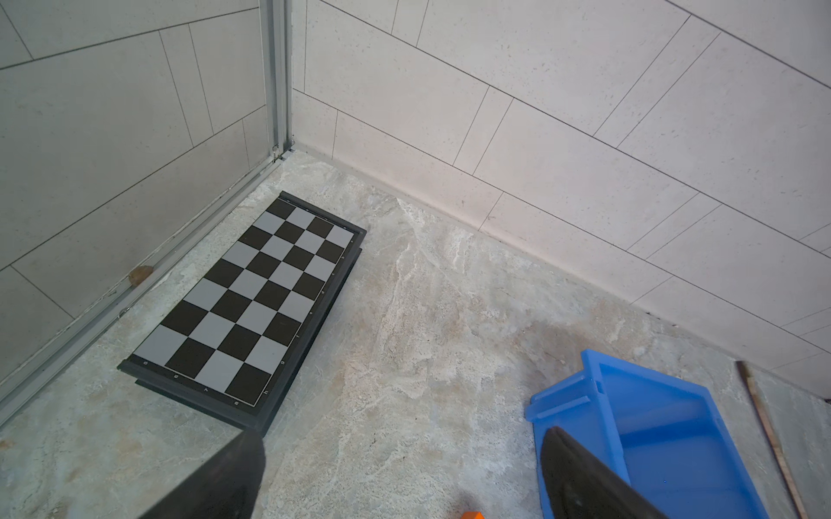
**In a straight line, how far is the chessboard at [252, 305] from the fingertips (centimetres)? Don't use digits.**
twenty-four centimetres

